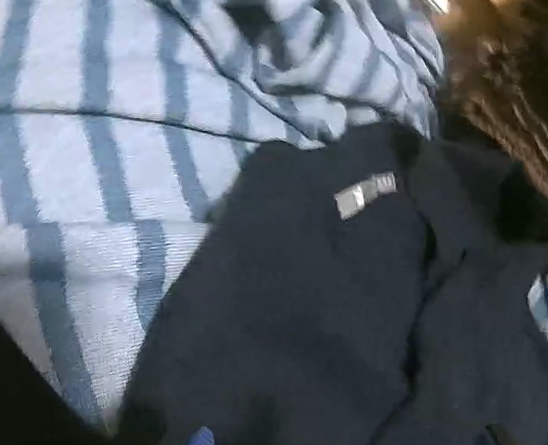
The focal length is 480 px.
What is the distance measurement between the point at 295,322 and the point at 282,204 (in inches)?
2.44

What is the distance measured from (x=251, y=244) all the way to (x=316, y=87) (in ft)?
0.377

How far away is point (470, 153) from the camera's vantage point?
1.330ft

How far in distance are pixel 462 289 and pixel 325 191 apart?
155 millimetres

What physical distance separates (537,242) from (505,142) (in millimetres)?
105

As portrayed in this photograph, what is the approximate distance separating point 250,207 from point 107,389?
111mm

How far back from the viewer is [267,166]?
0.251 metres

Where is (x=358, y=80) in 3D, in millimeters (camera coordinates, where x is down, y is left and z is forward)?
(-96, -53, 305)

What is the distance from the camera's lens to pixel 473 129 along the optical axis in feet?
1.429

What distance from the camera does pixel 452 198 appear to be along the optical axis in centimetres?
37.5

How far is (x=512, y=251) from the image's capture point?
0.398 m

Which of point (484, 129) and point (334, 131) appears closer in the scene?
point (334, 131)

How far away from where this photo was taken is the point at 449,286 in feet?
1.114

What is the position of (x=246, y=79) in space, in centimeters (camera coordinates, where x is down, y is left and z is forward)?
(-8.3, 1.8, 26.6)

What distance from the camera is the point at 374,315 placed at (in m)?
0.273

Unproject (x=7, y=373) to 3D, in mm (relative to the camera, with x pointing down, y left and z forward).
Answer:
(48, 96, 142)

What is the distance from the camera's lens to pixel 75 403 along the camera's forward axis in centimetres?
15.3

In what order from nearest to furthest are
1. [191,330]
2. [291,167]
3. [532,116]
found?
[191,330] → [291,167] → [532,116]

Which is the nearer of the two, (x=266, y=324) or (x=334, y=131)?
(x=266, y=324)

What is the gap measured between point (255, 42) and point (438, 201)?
19.2 centimetres

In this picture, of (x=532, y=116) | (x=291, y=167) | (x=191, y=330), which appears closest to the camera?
(x=191, y=330)

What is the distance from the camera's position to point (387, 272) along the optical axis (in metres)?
0.297

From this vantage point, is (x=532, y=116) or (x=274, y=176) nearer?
(x=274, y=176)
